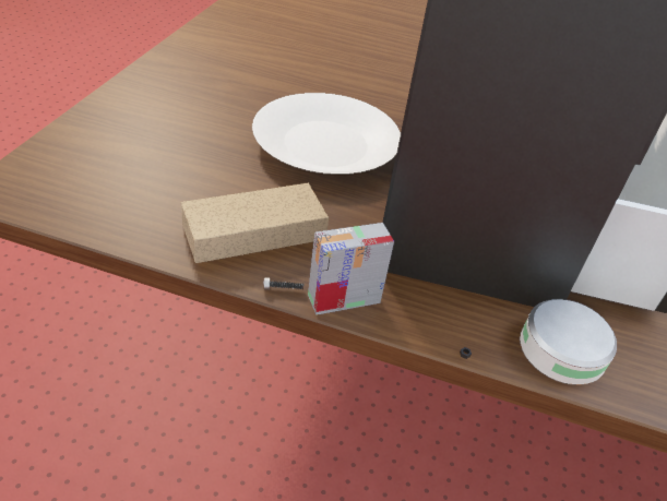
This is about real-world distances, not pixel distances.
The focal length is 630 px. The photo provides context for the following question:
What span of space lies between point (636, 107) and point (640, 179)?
0.299m

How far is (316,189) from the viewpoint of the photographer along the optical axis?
78.4cm

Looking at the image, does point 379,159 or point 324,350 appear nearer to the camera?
point 379,159

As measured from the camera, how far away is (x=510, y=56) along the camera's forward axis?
0.506m

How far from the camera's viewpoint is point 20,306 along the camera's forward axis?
1.470 metres

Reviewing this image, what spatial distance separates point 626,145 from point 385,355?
11.37 inches

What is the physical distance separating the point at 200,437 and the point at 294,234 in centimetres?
73.4

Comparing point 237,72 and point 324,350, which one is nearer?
point 237,72

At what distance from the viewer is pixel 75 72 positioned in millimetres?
2290

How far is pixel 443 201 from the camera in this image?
0.611m

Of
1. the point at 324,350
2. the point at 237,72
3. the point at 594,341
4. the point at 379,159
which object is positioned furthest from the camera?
the point at 324,350

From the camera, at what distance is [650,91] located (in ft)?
1.635

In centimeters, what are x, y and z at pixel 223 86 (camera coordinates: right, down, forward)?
(-16.5, -24.5, 94.9)

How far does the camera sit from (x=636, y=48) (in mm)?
480

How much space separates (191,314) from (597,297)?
1042 millimetres

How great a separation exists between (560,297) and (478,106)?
0.234 meters

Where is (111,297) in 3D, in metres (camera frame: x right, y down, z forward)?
(-0.530, 0.112, 1.518)

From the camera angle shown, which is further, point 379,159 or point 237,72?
point 237,72

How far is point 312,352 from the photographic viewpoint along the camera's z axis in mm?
1459

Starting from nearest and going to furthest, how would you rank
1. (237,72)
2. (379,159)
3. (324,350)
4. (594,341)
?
1. (594,341)
2. (379,159)
3. (237,72)
4. (324,350)

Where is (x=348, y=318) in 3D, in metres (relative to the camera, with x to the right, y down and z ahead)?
(0.015, 0.068, 0.631)

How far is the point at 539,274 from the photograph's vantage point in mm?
641

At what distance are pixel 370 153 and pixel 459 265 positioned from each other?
0.824ft
